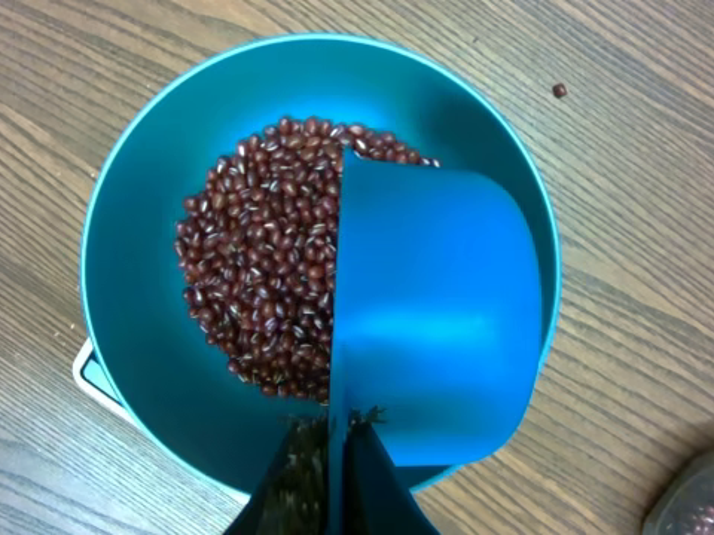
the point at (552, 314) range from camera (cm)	16.4
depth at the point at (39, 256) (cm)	26.7
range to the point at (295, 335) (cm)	21.3
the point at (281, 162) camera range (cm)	20.8
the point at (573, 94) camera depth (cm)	25.8
